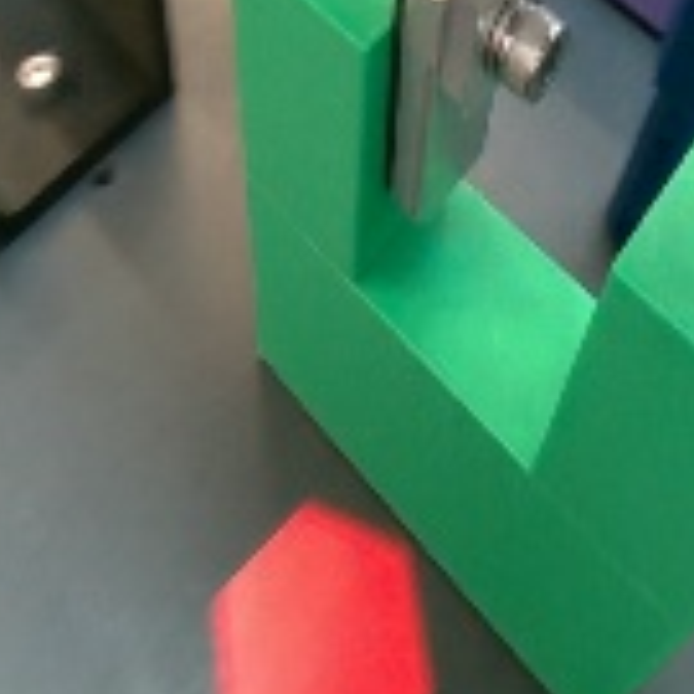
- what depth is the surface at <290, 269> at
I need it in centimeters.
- About 17.2 cm from the camera.
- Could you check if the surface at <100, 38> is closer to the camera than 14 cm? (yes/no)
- No.
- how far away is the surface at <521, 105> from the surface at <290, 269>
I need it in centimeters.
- Close to 10.6 cm.
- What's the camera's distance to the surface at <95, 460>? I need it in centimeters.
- Estimated at 19.3 cm.
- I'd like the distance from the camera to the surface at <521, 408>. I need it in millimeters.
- Roughly 148 mm from the viewpoint.
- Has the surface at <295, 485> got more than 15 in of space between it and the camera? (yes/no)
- No.
